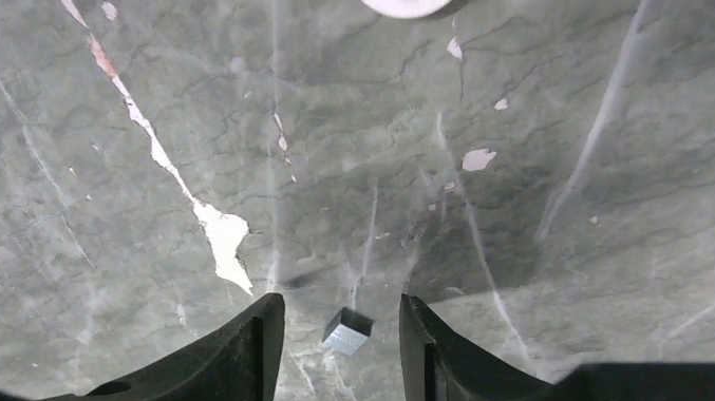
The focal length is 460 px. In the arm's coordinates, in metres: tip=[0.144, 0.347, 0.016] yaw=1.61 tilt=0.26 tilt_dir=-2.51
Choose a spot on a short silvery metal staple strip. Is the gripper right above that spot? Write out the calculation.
Short silvery metal staple strip: at (347, 333)
Spot straight below the gripper: (345, 291)
Gap right in the picture ≈ 0.001 m
Gap up in the picture ≈ -0.017 m
Picture right, in the arm's axes = (cos(yaw), sin(yaw)) = (cos(1.61), sin(1.61)) = (-0.039, 0.999)
Picture up, in the arm's axes = (-sin(yaw), cos(yaw)) = (-0.999, -0.039)
Move = gap right × picture right + gap up × picture up = 0.001 × (-0.039, 0.999) + (-0.017) × (-0.999, -0.039) = (0.017, 0.002) m
Target = tip + move = (0.144, 0.347) + (0.017, 0.002) = (0.161, 0.349) m
Distance to move = √(0.017² + 0.002²) = 0.017 m
Lined up (within 0.02 m)? 0.017 < 0.02, so yes
